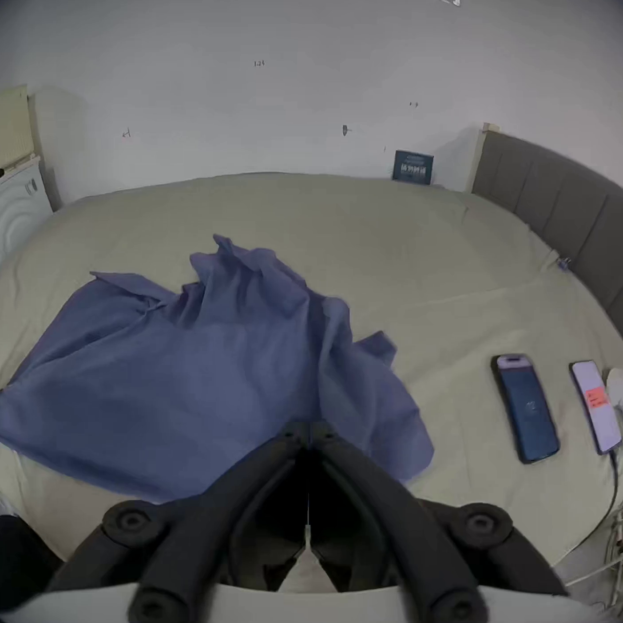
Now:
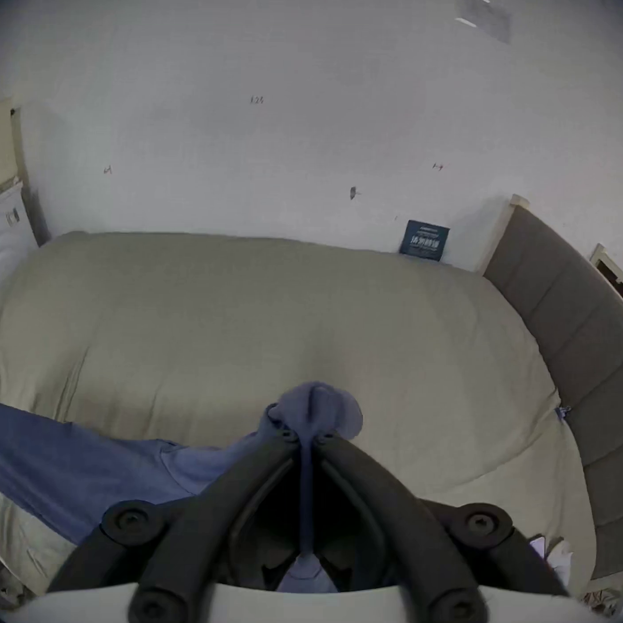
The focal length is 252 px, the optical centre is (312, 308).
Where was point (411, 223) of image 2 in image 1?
[398, 153]
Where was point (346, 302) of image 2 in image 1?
[348, 196]
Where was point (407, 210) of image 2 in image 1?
[393, 142]
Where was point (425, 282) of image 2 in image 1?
[416, 191]
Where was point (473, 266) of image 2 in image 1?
[463, 186]
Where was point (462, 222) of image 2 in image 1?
[444, 150]
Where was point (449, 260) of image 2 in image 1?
[439, 183]
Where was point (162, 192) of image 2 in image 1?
[178, 145]
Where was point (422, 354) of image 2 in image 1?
[420, 220]
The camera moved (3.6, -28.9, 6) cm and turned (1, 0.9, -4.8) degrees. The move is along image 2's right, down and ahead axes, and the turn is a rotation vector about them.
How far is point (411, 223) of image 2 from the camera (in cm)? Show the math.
Same point in image 1: (398, 153)
Lens distortion: too large to triangulate
Depth ≈ 83.9 cm
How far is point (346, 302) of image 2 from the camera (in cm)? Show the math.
Same point in image 1: (348, 196)
Lens distortion: too large to triangulate
Depth ≈ 63.1 cm
